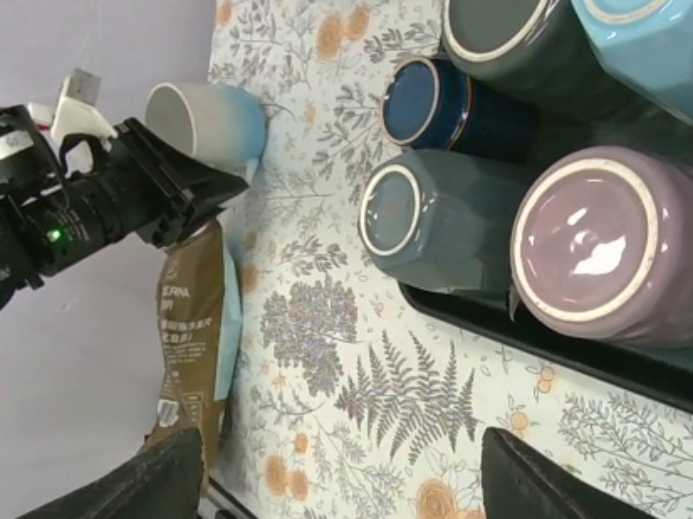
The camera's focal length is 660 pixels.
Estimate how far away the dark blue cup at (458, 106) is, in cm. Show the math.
Actual size ~ 9.1 cm
Endpoints: (385, 97), (535, 117)
Size in the image = sqrt((535 - 385)**2 + (117 - 97)**2) = 151 px
Depth = focal length * actual size / size in the image = 660 * 9.1 / 151 = 39.8 cm
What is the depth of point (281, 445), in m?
0.635
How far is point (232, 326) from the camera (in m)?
0.686
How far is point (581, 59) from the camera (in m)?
0.317
